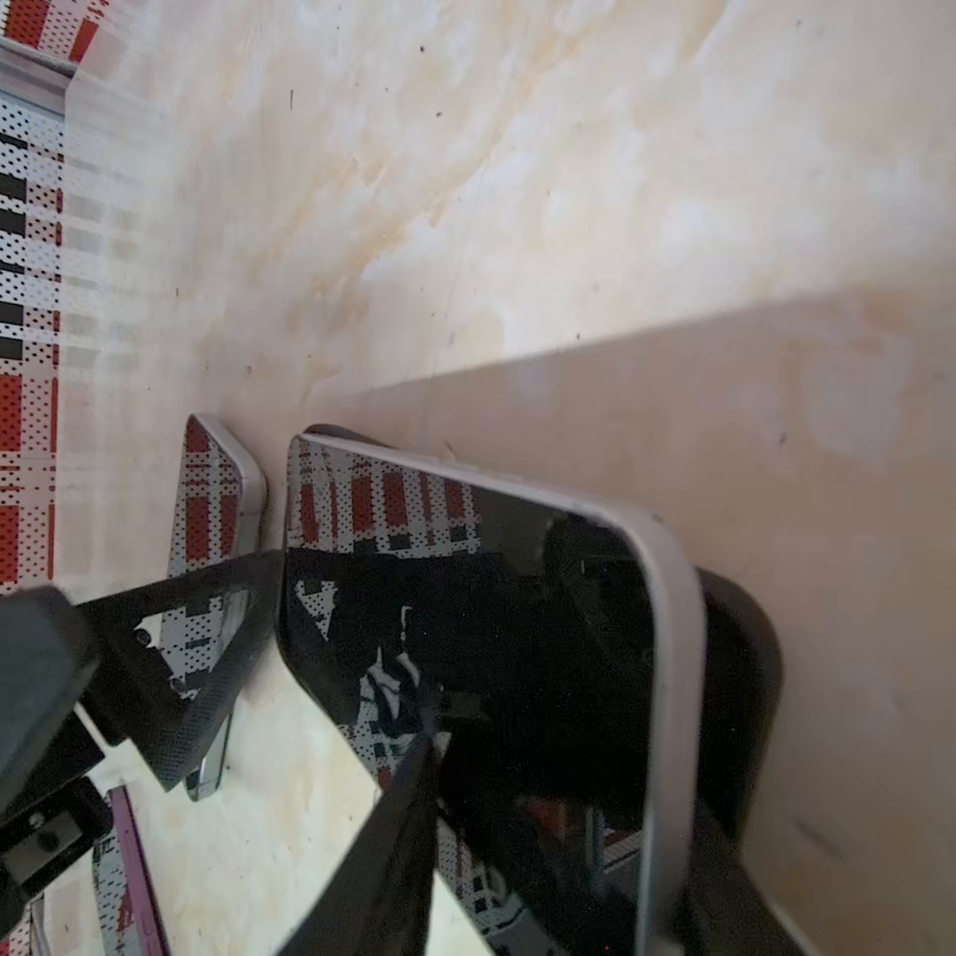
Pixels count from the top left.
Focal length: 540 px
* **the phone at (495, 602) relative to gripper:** left: 0 centimeters, up: 3 centimeters, forward: 1 centimeter
